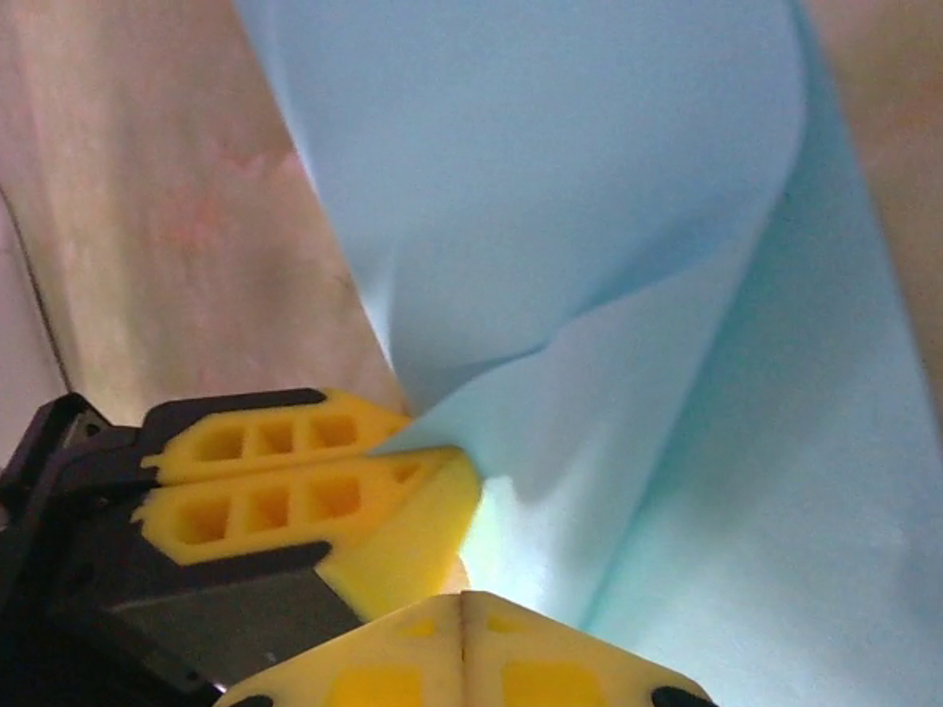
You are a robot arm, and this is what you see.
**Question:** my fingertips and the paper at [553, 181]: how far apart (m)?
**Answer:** The fingertips are 0.072 m from the paper at [553, 181].

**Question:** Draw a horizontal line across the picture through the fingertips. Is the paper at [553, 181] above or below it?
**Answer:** The paper at [553, 181] appears above the fingertips in the picture.

